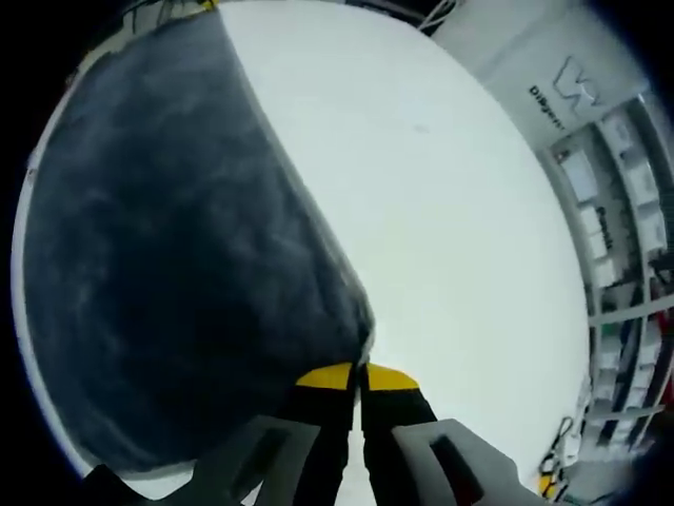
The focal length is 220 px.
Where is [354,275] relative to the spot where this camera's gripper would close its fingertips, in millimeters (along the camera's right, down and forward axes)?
(-10, -48, 10)

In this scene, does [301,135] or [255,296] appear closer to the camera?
[255,296]

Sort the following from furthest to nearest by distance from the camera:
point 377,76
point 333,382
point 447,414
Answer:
1. point 377,76
2. point 447,414
3. point 333,382

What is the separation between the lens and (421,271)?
16.1 centimetres

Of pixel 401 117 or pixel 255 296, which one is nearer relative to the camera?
pixel 255 296

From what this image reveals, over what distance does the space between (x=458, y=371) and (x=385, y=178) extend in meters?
0.170

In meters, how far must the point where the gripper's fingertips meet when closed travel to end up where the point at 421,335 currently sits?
0.044

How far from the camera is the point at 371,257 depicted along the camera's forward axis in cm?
14.7

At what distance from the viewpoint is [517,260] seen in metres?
0.228

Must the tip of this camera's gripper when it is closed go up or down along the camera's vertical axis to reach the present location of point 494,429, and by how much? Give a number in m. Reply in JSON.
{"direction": "down", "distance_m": 0.132}

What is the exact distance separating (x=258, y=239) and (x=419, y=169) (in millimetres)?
155

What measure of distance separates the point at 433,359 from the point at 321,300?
0.095 meters

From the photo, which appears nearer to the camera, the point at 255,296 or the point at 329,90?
the point at 255,296

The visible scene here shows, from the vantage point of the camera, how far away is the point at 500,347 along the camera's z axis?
0.182 m

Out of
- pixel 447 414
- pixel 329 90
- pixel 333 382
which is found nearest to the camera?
pixel 333 382

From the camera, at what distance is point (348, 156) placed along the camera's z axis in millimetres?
161

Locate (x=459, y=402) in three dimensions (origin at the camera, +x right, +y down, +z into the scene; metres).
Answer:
(0.093, 0.119, 0.149)

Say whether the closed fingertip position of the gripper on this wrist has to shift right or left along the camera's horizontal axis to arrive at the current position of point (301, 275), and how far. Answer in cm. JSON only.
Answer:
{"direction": "left", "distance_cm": 4.0}

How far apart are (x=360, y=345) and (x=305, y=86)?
0.764 feet

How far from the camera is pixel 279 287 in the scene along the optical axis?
119 mm

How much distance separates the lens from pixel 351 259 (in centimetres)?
14.0

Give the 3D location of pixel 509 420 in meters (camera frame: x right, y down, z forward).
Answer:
(0.195, 0.194, 0.172)

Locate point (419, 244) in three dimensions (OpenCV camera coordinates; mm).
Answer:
(52, -15, 166)

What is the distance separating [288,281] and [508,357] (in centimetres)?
23.6

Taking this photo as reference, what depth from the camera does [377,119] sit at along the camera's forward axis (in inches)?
7.39

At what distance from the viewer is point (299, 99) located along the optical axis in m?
0.160

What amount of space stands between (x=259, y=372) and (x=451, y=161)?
263 millimetres
